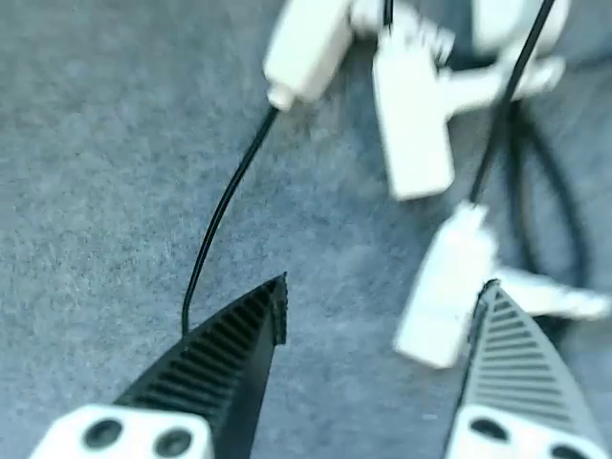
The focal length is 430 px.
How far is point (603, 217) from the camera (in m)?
0.163
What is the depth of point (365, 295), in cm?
20.2
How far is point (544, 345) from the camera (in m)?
0.096
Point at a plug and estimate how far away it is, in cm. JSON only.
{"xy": [311, 42], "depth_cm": 17.5}
